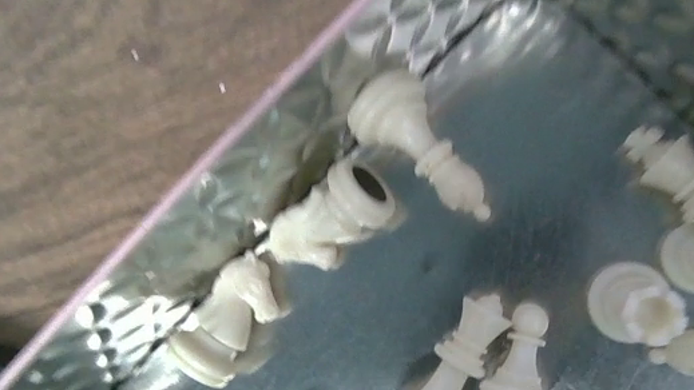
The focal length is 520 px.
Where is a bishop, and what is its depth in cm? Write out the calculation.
Location: (413, 135)
Endpoints: (370, 82), (449, 209)
Apparent span = sqrt((449 - 370)^2 + (209 - 82)^2) = 150 px
Real span ≈ 3.2 cm
Distance from the camera = focal length * real span / apparent span = 520 * 3.2 / 150 = 11.1 cm
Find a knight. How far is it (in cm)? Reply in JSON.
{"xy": [233, 315], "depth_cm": 12.7}
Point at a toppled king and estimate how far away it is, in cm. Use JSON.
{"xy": [440, 389], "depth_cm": 11.6}
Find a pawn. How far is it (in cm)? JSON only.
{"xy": [524, 355], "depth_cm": 11.5}
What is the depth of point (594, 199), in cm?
12.1
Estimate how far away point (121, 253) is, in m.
0.093
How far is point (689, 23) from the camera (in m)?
0.088
